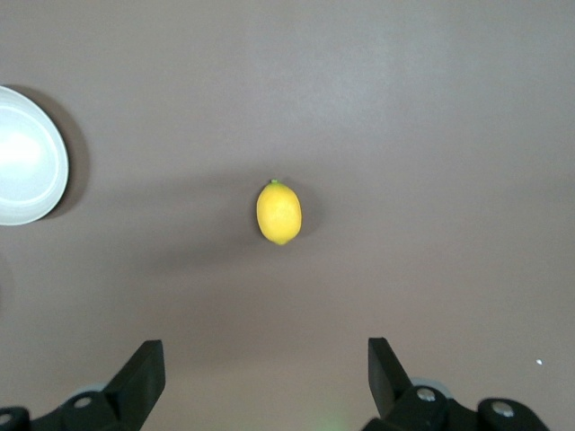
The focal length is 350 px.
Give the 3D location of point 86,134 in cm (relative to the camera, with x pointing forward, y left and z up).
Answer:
(50.8, 29.9, 12.2)

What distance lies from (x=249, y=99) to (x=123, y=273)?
343 mm

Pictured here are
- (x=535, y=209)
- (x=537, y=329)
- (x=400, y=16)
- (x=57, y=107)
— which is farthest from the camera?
(x=537, y=329)

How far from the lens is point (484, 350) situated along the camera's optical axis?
1.965ft

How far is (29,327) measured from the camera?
23.21 inches

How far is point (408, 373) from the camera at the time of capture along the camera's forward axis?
2.002 ft

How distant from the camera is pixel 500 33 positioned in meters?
0.472

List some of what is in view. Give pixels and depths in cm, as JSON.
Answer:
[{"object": "lemon", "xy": [279, 213], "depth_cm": 47.4}, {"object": "pink-beige plate", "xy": [27, 158], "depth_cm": 50.9}]

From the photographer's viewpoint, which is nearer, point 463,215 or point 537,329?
point 463,215

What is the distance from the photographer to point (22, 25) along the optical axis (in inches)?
18.56

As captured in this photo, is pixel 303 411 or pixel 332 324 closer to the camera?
pixel 332 324

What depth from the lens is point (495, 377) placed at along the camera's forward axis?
61.3 centimetres

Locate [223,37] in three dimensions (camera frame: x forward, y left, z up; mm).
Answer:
(474, 91, 247)

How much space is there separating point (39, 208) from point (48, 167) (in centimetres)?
6.4

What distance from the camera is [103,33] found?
1.554ft

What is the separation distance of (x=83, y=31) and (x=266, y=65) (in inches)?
10.05

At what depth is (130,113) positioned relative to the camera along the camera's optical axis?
500 mm

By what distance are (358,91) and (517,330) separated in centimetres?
48.5
